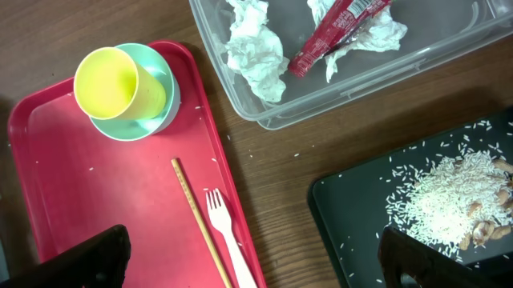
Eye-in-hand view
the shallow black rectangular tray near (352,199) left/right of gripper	right
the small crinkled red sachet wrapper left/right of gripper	right
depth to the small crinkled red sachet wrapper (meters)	0.290
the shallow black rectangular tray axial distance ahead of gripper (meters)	0.184
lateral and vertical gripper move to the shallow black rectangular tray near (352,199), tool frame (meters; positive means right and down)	0.117, 0.120
